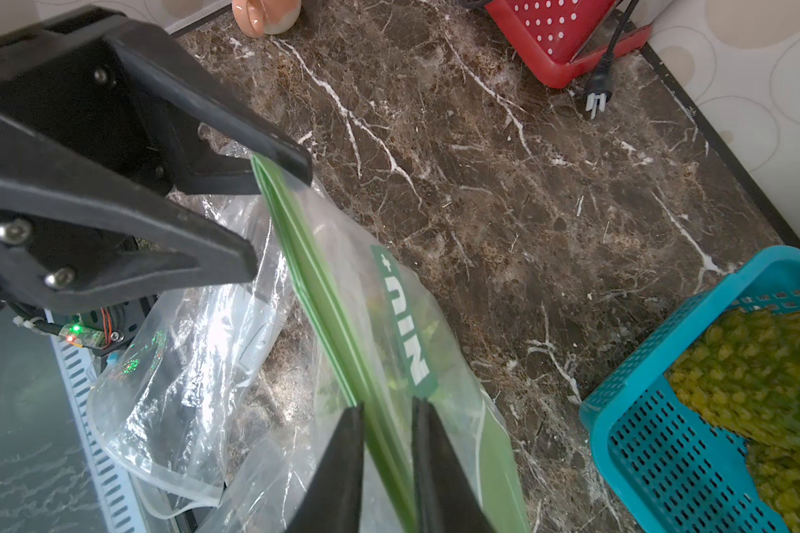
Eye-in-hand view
> To measure how far the pineapple at (x=764, y=376) is from the gripper, holding the tape's zero end at the gripper, which way would the tape run as seen from the camera, right or left?
a) left b) right
b) right
> To slide the pineapple at (x=764, y=376) toward the green zip strip at (x=314, y=286), which way should I push it, left or right, from the camera's view?
a) left b) right
a) left
> If depth is the z coordinate along the optical axis, pointing away from the lens, is the depth of the pineapple at (x=764, y=376) lower than that of the green zip strip at (x=314, y=286)?
a) yes b) no
b) no
> If the screen darkens row by row starting at the top, which of the green zip strip at (x=314, y=286) or the pineapple at (x=764, y=376) goes dark first?
a) the green zip strip b) the pineapple
a) the green zip strip
